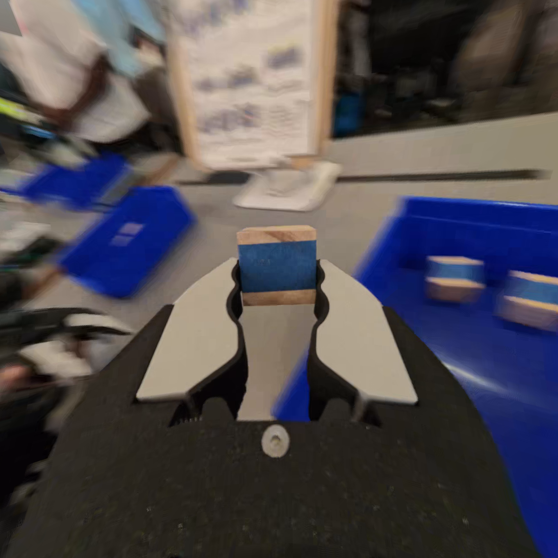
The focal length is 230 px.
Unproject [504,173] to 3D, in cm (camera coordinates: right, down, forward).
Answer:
(36.0, -17.0, 37.5)

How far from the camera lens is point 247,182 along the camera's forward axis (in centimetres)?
67.2

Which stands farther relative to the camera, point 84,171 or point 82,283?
point 84,171

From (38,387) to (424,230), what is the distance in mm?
609

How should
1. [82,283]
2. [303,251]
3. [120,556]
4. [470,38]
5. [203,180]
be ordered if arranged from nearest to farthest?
[120,556] → [303,251] → [82,283] → [203,180] → [470,38]

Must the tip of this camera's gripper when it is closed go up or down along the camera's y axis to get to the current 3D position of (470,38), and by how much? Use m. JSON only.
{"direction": "up", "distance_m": 1.163}

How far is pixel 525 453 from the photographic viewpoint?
0.663 feet

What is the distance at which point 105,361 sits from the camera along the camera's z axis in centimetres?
45.4

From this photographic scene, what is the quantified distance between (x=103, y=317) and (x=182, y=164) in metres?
0.794

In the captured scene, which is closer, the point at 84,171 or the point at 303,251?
the point at 303,251

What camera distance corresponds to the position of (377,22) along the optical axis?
1.233m

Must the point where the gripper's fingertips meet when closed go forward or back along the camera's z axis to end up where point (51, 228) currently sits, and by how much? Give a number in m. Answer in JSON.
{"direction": "forward", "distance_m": 0.875}

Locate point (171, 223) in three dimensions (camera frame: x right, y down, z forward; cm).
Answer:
(-27.1, -14.0, 59.2)

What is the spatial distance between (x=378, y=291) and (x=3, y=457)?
0.751 meters

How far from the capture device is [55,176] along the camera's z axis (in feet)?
4.485

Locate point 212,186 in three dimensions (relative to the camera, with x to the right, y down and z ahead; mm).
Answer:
(-208, -291, 737)

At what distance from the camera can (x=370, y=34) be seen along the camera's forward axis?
1278 mm

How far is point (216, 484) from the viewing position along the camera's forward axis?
43 millimetres

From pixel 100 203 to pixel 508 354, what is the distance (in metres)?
1.210

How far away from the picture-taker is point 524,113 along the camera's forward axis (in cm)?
140.9

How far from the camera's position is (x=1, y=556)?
27.5cm

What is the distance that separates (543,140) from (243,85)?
50.1 cm

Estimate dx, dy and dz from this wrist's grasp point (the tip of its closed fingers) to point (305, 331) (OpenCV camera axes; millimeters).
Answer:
(40, 87, 199)

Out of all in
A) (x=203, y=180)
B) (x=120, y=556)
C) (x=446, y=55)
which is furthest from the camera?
(x=446, y=55)

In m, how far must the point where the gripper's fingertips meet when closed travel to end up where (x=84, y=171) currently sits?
1.201

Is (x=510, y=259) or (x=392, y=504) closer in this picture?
(x=392, y=504)
